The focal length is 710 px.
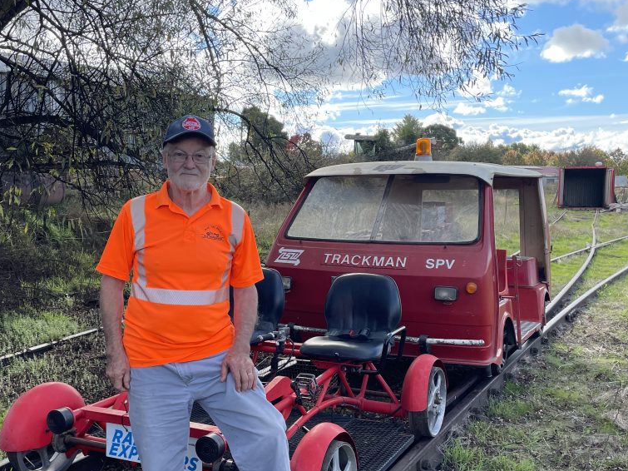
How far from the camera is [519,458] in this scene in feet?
16.1

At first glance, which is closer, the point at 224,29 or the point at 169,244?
the point at 169,244

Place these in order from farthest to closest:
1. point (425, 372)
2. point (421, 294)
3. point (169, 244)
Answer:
point (421, 294)
point (425, 372)
point (169, 244)

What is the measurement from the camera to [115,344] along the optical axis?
3105 millimetres

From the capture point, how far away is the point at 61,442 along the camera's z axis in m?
3.91

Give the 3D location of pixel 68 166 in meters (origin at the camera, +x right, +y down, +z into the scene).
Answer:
(-2.57, -0.72, 7.42)

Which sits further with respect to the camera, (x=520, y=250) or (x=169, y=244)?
(x=520, y=250)

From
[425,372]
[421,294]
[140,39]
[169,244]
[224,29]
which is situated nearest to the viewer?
[169,244]

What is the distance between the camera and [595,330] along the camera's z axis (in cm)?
913

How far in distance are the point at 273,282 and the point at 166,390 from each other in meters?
2.45

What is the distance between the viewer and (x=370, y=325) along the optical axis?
5.27 m

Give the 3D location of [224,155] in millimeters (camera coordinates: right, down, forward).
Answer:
(-1060, -948, 8470)

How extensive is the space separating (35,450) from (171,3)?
4676 millimetres

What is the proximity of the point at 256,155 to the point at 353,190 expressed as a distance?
315 centimetres

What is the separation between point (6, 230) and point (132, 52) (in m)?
3.39

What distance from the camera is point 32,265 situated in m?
9.53

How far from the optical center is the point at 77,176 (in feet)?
25.2

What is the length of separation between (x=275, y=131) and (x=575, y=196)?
32151 mm

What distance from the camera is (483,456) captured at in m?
4.82

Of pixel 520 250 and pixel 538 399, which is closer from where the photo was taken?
pixel 538 399

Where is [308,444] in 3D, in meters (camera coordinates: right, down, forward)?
(-0.03, 1.06, 3.54)

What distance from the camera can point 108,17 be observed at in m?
6.67

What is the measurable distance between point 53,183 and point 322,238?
3.55 m
